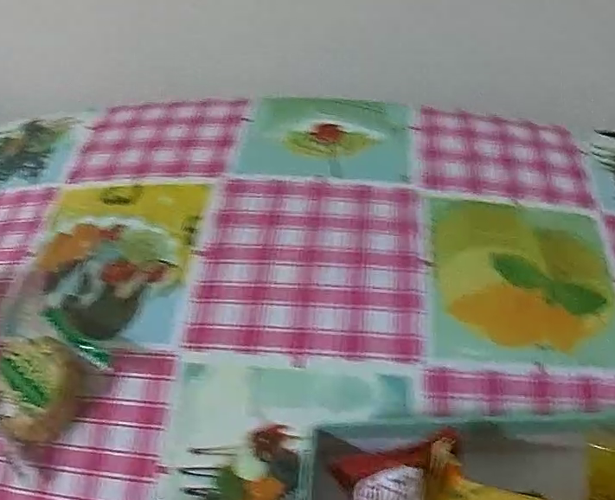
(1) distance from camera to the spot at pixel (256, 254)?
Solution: 29.7 cm
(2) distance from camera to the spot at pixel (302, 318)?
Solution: 26.8 cm
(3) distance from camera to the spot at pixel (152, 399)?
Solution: 24.5 cm
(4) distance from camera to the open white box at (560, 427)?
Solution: 20.2 cm
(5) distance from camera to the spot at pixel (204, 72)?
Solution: 39.3 cm
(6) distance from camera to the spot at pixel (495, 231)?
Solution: 30.2 cm
